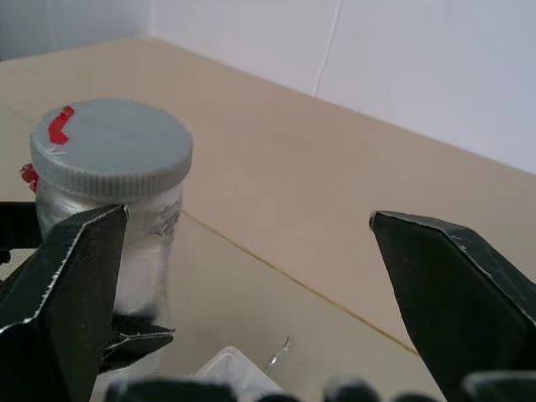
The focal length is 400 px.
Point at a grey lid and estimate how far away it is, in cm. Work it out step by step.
Location: (127, 149)
Opposite edges: (31, 148), (191, 148)
Size in the image = 191 - 31 = 160 px
Actual size: about 4.6 cm
Distance from the camera = focal length * actual size / size in the image = 400 * 4.6 / 160 = 11.5 cm
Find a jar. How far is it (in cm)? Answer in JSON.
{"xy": [102, 152], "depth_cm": 11.3}
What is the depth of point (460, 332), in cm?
6.9
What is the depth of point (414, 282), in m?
0.083
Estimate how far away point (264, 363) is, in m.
0.234
